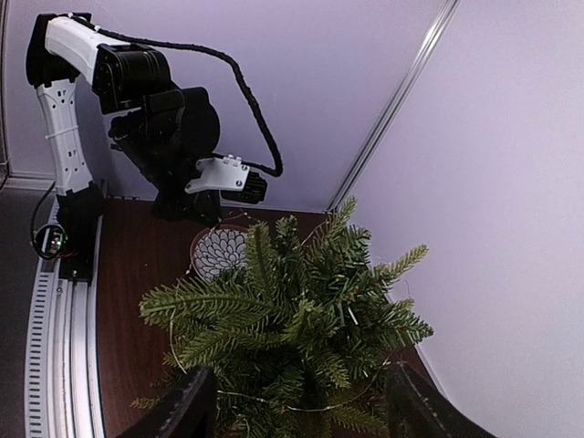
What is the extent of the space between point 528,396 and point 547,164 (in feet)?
1.623

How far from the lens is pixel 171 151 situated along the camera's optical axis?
283 millimetres

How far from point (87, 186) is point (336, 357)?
1.621 feet

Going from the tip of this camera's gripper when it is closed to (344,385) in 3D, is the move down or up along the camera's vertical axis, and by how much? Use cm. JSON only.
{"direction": "down", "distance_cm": 4.8}

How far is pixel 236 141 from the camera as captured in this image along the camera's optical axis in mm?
772

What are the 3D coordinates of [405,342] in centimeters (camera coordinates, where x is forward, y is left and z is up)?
(23.4, -9.1, -10.5)

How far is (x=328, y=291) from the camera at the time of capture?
0.776 feet

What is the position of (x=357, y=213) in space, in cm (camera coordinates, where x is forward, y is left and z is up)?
(98.8, -19.6, 1.2)

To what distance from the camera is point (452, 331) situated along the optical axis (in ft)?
2.152

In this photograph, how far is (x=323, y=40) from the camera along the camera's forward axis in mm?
658

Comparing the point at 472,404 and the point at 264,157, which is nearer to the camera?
the point at 472,404

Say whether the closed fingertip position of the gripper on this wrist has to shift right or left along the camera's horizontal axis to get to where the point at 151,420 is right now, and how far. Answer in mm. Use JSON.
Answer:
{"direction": "left", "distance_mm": 37}

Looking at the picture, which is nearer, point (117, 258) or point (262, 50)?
point (117, 258)

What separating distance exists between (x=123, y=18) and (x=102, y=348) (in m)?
0.619

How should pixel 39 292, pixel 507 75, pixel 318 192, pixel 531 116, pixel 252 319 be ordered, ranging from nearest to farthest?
pixel 252 319 → pixel 39 292 → pixel 531 116 → pixel 507 75 → pixel 318 192

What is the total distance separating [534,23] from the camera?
0.465m

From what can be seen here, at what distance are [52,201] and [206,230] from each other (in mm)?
393

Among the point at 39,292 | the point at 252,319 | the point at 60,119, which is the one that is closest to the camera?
the point at 252,319

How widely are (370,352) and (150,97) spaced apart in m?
0.309

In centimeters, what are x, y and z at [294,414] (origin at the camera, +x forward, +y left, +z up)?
(25.4, 0.2, -18.9)

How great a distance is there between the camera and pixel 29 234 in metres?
0.480

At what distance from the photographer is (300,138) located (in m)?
0.839

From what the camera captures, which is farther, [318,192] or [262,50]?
[318,192]

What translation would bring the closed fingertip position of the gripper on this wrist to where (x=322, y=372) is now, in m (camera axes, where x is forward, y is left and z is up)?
(0.095, -0.016, -0.049)

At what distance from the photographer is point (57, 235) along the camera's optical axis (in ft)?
1.685

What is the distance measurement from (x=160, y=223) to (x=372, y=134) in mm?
656

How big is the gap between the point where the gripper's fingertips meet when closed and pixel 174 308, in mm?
83
